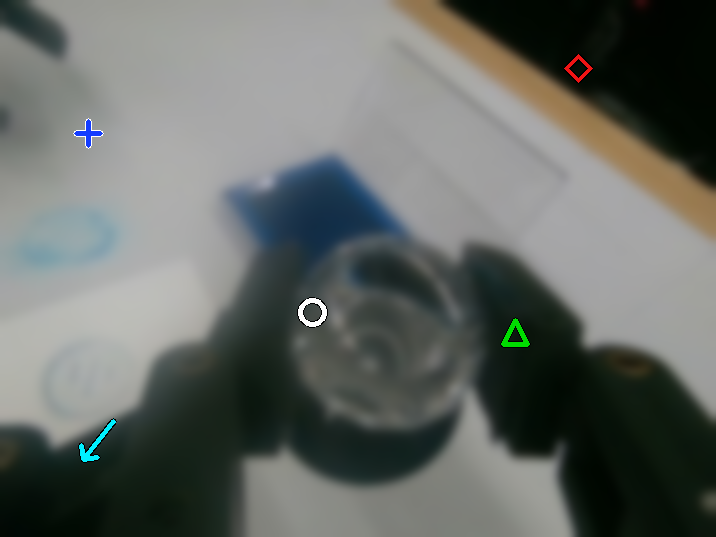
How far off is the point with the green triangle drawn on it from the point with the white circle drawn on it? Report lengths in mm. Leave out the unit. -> 35
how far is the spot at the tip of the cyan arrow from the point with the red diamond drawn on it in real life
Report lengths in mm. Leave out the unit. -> 2086
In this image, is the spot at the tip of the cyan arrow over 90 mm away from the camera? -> no
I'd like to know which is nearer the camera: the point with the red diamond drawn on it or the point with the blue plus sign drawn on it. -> point with the blue plus sign drawn on it
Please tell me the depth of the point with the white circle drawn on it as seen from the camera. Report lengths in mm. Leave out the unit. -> 88
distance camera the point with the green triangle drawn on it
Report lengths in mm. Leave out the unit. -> 79
